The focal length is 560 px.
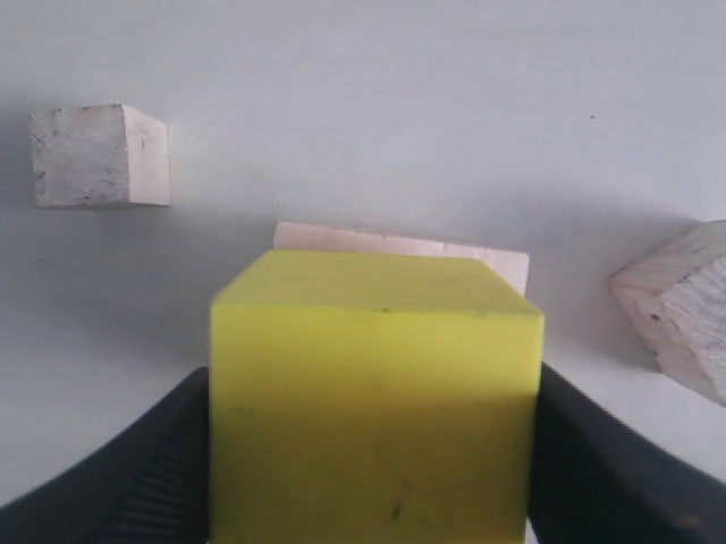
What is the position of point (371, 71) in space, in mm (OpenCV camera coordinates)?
(5, -80, 251)

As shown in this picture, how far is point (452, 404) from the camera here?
0.309 feet

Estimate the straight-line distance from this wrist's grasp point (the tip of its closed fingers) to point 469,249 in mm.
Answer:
70

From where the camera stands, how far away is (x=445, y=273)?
126mm

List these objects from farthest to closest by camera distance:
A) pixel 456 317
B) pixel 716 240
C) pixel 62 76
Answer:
pixel 62 76, pixel 716 240, pixel 456 317

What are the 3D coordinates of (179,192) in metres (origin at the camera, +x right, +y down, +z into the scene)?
(-0.084, -0.027, 0.260)

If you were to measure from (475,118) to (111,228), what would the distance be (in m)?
0.175

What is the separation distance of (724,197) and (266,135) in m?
0.202

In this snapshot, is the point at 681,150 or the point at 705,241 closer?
the point at 705,241

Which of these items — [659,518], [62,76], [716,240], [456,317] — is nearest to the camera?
[659,518]

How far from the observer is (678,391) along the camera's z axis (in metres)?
0.247

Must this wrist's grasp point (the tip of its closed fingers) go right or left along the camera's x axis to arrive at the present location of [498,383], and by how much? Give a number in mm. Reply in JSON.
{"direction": "right", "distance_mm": 22}

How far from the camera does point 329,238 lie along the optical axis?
17.5cm

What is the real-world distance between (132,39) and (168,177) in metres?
0.065

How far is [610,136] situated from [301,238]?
0.498 ft

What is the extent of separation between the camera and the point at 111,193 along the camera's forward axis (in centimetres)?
22.1

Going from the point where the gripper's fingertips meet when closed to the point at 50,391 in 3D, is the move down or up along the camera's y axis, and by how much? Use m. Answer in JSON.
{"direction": "down", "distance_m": 0.034}

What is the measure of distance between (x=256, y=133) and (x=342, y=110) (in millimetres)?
40

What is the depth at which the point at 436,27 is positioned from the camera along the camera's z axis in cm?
24.8

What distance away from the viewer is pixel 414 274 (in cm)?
12.3

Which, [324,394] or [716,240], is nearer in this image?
[324,394]

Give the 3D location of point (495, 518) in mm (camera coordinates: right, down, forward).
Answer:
(15, 31, 65)

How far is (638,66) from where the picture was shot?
0.242 m

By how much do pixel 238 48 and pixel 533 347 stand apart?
0.694ft

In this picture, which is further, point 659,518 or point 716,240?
point 716,240

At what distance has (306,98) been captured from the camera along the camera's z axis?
0.832 ft

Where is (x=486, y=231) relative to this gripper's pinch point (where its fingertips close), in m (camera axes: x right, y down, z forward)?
(0.055, -0.042, 0.131)
